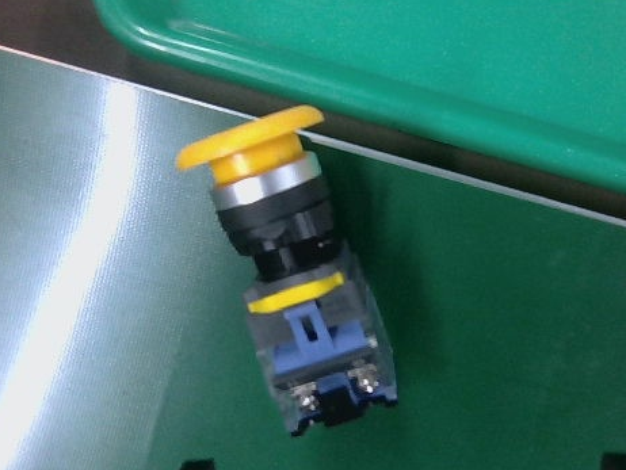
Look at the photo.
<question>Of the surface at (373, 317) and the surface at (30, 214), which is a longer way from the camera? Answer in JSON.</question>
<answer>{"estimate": "surface at (30, 214)"}</answer>
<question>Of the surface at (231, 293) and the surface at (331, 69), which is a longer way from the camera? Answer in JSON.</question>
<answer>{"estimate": "surface at (331, 69)"}</answer>
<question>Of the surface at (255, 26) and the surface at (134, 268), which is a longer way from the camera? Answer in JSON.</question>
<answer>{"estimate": "surface at (255, 26)"}</answer>
